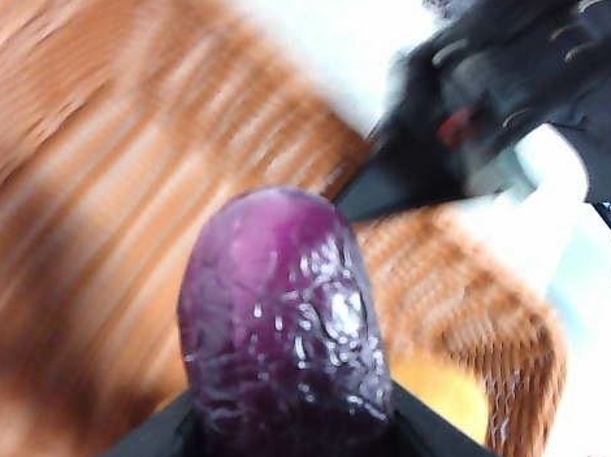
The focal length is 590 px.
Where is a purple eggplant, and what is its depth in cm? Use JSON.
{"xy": [286, 355], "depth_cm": 9.4}
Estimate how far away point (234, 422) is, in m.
0.097
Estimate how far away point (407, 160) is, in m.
0.253
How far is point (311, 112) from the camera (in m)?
0.296
